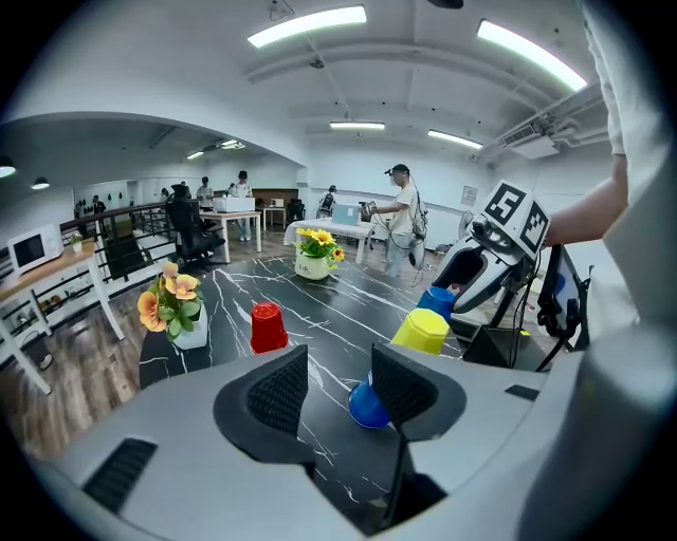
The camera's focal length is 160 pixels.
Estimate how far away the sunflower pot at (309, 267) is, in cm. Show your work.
True span ≈ 12.5 cm
Edges: (295, 264), (329, 270)
Span in pixels = √((329 − 295)² + (270 − 264)²) = 35 px
Depth = focal length × true span ÷ span in pixels = 160 × 12.5 ÷ 35 = 57.1 cm
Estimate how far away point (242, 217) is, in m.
2.381
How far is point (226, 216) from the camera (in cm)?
209.5
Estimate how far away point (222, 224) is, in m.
2.047
